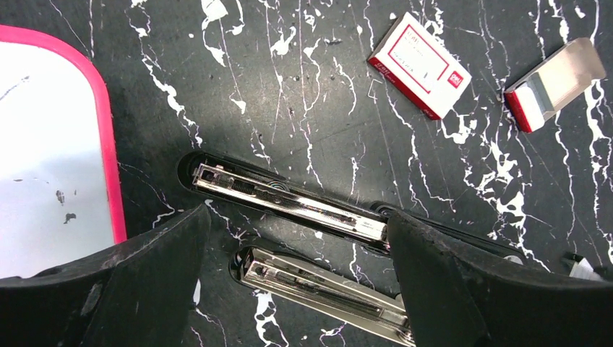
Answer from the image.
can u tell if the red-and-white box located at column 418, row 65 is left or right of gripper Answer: right
